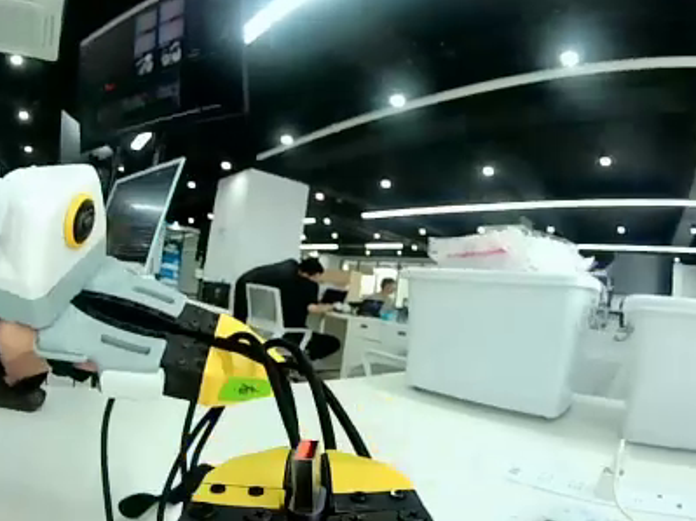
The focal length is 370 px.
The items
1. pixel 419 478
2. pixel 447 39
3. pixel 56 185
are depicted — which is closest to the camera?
pixel 56 185

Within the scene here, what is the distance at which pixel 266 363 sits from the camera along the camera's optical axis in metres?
0.179

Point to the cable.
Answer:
[316,396]

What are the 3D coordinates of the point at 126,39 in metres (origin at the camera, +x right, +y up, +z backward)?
(-0.535, 0.563, -0.673)

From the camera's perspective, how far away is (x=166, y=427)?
0.396m

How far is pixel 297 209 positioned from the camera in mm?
5690

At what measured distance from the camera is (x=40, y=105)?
2912 mm

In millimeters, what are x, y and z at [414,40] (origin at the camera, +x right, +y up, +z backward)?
(562, 1763, -2558)

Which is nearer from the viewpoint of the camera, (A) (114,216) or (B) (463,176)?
(A) (114,216)

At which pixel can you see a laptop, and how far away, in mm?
[136, 211], 705 mm

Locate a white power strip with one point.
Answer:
(648,500)

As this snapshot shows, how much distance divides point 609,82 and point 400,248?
12.974ft

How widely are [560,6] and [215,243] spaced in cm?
508.9

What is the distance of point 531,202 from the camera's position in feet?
16.279

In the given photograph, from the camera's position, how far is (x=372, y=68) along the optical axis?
3.010m

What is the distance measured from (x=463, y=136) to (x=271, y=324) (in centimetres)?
293.3

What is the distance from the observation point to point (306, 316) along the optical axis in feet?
11.258

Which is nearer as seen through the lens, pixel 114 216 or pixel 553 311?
pixel 553 311

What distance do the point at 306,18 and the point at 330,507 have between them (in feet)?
10.062

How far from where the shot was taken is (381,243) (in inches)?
225.82
